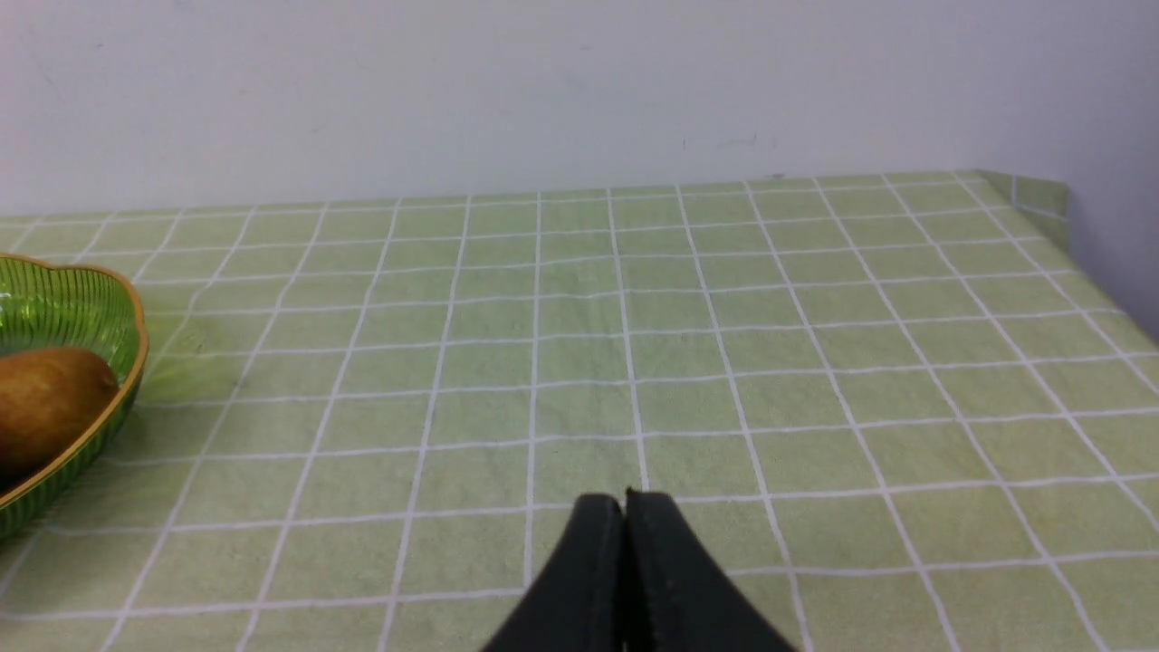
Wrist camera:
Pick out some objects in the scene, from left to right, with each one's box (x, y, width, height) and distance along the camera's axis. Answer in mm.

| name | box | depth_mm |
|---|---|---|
| green bowl | [0, 254, 148, 285] | 407 |
| brown potato | [0, 347, 119, 137] | 323 |

